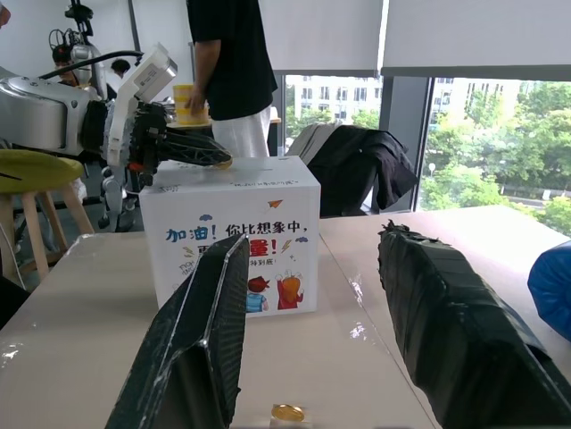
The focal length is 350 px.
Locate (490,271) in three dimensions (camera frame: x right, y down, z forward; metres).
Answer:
(0.272, 0.073, 0.453)

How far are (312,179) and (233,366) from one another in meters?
0.270

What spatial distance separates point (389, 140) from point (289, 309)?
70.7 centimetres

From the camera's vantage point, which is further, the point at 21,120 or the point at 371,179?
the point at 371,179

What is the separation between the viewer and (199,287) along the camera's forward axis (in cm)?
7.1

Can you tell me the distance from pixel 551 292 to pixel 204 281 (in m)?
0.373

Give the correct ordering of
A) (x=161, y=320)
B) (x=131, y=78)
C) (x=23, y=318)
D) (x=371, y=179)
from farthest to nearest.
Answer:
1. (x=371, y=179)
2. (x=23, y=318)
3. (x=131, y=78)
4. (x=161, y=320)

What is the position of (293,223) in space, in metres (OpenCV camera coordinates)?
(0.013, 0.008, 0.328)

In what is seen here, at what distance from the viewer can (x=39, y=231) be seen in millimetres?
1006

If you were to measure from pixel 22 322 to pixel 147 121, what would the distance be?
0.264m

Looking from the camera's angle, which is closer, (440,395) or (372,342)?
(440,395)

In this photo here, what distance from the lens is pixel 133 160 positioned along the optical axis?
1.047ft

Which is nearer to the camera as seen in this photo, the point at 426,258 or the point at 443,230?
the point at 426,258

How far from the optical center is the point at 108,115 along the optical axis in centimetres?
31.8

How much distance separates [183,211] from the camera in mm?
317

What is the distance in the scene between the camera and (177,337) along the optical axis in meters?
0.061

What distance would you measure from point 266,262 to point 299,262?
3.2 cm

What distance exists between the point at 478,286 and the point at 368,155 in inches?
34.69

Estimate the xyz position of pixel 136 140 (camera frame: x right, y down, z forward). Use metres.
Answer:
(-0.128, -0.066, 0.315)

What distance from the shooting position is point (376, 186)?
0.950 meters

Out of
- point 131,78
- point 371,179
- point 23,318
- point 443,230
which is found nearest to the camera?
point 131,78

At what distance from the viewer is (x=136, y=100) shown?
0.993 ft

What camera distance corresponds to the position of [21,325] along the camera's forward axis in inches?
14.72
